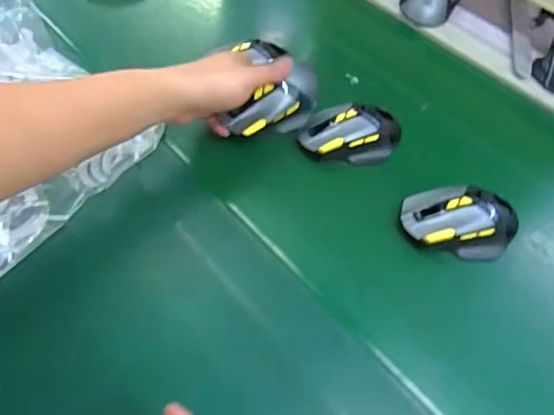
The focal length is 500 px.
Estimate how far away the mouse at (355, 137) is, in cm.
55.2
